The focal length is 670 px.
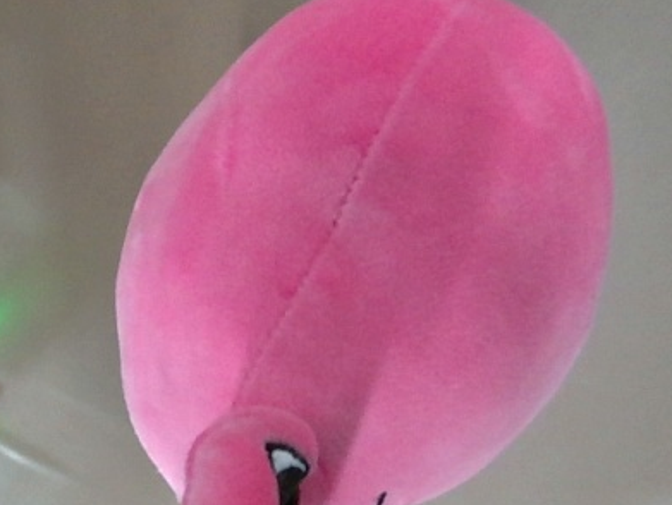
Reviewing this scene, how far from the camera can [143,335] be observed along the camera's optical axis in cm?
16.5

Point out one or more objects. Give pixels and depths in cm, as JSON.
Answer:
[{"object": "toy", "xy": [373, 256], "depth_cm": 15.4}]

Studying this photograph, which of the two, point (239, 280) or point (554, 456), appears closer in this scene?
point (239, 280)

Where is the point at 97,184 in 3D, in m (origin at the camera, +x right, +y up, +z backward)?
(-0.237, 0.067, -0.652)

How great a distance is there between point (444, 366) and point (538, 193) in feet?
0.167

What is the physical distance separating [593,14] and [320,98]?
1.020 ft

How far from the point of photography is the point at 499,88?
0.580 feet

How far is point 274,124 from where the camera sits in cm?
16.9

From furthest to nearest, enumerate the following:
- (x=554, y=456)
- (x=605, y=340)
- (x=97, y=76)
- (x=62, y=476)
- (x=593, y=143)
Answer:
1. (x=62, y=476)
2. (x=554, y=456)
3. (x=97, y=76)
4. (x=605, y=340)
5. (x=593, y=143)

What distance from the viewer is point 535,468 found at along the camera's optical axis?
653 millimetres

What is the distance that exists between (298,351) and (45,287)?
725 millimetres

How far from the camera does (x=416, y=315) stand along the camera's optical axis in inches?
6.00

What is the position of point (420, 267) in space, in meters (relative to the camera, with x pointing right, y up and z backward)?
(0.019, -0.004, -0.155)

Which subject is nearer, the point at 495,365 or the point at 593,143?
the point at 495,365

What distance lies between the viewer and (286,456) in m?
0.130

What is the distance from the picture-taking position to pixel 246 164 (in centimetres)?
16.6

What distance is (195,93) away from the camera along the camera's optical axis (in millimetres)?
551

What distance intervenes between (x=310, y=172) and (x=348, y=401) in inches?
2.17
